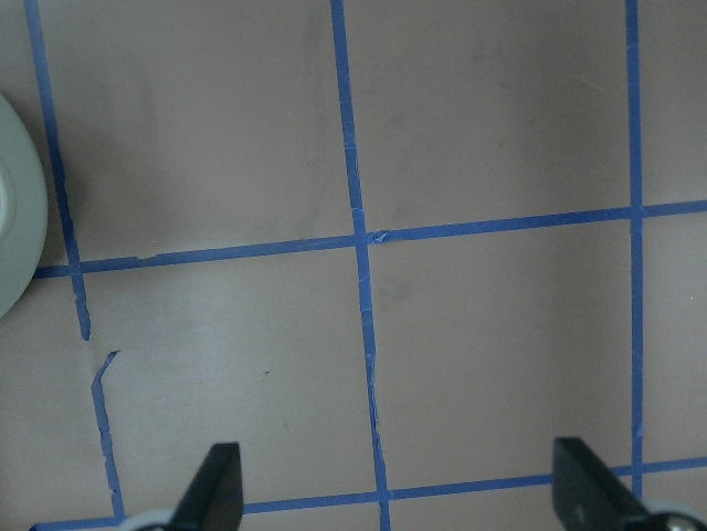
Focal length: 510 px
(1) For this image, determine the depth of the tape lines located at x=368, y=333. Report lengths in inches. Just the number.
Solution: 17.5
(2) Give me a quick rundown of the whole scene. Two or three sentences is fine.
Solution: A flat, dull grey-beige surface is marked into a grid with strips of blue tape, and one of the strips on the left is broken. Part of a pale, rounded object shows at the left edge. Two dark gripper fingers poke in at the bottom.
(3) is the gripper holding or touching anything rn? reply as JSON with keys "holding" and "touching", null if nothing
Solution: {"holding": null, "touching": null}
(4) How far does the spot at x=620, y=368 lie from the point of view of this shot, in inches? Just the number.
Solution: 18.0
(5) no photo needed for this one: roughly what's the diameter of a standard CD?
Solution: About 12 cm
